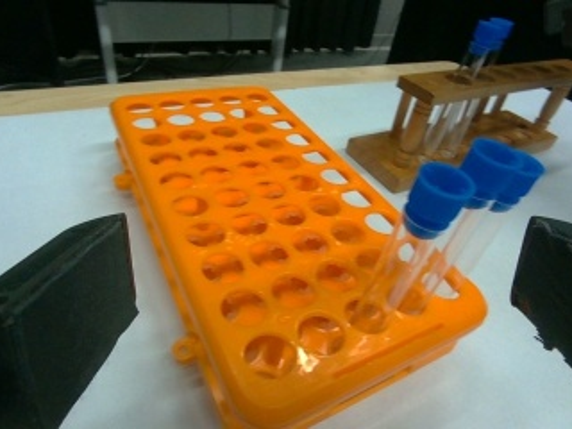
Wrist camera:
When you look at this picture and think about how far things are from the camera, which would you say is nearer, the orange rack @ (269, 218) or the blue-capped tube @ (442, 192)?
The blue-capped tube is closer.
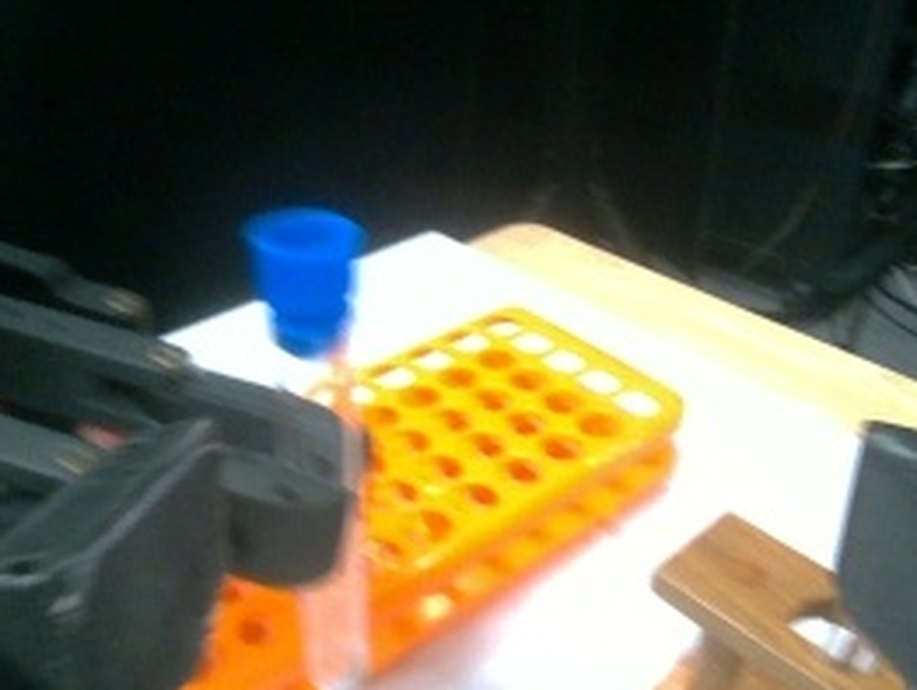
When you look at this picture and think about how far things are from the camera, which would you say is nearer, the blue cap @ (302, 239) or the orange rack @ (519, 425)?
The blue cap is closer.
